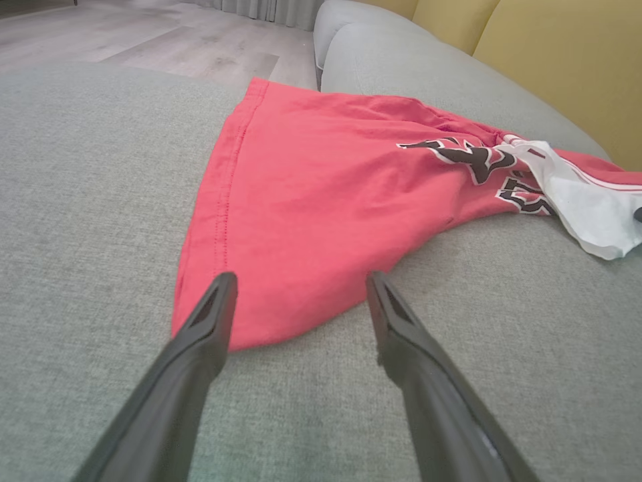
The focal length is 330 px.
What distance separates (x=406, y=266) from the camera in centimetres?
18.5

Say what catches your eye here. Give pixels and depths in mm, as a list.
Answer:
- red cloth [299, 200]: 193 mm

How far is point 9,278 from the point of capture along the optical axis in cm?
12.8

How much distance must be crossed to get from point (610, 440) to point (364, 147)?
0.711 feet

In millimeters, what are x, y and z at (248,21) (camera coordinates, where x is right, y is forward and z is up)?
(-646, 2929, 1958)

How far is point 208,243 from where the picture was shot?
162mm

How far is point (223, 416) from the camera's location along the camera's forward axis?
0.114 m

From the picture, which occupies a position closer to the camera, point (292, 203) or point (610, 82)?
point (292, 203)

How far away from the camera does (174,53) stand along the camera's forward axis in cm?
168.4

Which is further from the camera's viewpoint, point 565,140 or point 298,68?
point 298,68

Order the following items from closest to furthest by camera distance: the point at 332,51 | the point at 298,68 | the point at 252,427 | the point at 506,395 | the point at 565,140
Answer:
1. the point at 252,427
2. the point at 506,395
3. the point at 565,140
4. the point at 332,51
5. the point at 298,68

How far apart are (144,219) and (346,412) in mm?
136

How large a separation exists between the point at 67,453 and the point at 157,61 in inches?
72.72

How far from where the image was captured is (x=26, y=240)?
0.468 feet

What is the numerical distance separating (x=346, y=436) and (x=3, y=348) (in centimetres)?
13.3

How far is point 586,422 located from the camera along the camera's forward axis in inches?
5.69

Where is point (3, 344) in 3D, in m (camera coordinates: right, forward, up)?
(-0.119, 0.110, -0.039)

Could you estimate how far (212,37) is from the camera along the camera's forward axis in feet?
7.130
